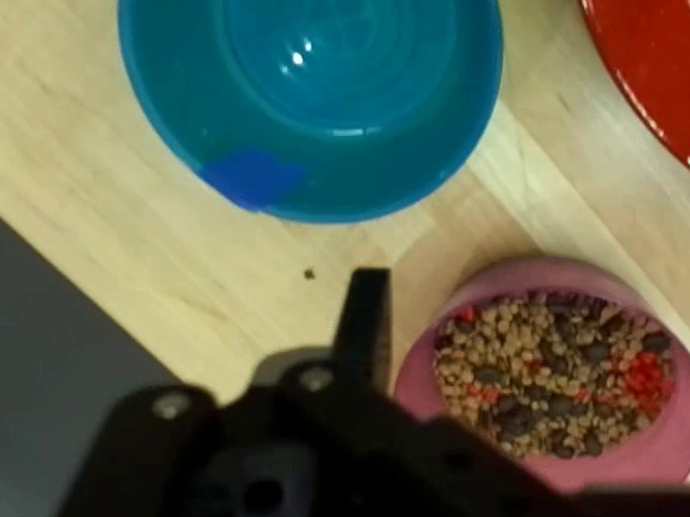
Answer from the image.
Q1. Need depth of the pink bowl at (679, 424) from the camera.
A1. The depth is 31.4 cm.

Q2. Camera-wise, pixel (513, 93) or pixel (240, 284), which is closer?
A2. pixel (513, 93)

Q3. What's the camera's distance to the blue bowl at (312, 30)?
A3. Its depth is about 28.9 cm.

Q4. So how far is pixel (513, 93) from pixel (256, 108)?
A4. It comes to 9.6 cm.

Q5. I want to know how far pixel (614, 185) is from the camera.
A5. The camera is 29.6 cm from pixel (614, 185).

